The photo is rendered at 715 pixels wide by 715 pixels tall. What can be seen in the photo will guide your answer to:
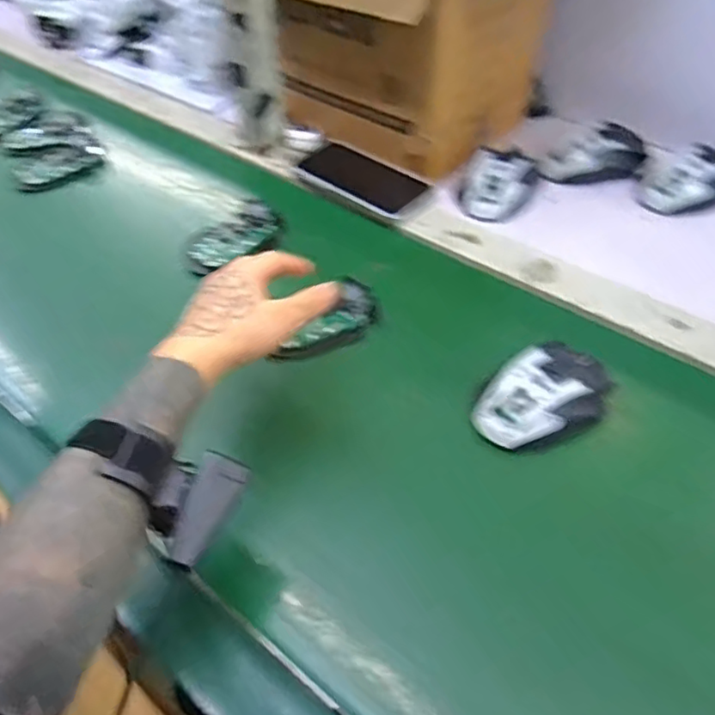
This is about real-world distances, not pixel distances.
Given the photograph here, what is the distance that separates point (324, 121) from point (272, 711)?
63.6cm

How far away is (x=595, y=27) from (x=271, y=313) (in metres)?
0.65

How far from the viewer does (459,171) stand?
71.8 cm

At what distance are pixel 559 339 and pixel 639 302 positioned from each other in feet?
0.27

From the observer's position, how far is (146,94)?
87.8 centimetres

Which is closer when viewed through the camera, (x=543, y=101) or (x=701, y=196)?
(x=701, y=196)

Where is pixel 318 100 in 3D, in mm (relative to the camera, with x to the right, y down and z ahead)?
(-50, -298, 744)

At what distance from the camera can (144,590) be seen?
0.38 m

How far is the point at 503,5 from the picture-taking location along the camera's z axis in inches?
25.08

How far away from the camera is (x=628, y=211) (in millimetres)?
702

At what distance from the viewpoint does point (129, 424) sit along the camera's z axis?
0.33m

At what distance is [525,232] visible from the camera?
26.80 inches

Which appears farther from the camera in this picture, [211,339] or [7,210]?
[7,210]

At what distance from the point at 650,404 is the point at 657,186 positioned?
11.39 inches

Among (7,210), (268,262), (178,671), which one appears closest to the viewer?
(178,671)

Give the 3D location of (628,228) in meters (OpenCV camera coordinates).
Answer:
(0.275, -0.131, 0.685)

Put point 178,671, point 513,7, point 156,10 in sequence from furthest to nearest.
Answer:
point 156,10, point 513,7, point 178,671

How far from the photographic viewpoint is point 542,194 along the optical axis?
0.72m

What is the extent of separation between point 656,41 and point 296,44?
0.43 m

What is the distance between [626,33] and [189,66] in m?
0.57

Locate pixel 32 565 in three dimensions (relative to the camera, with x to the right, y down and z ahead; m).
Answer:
(-0.150, 0.096, 0.268)

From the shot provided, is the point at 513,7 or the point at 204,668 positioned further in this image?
the point at 513,7

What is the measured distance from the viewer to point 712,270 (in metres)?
0.64
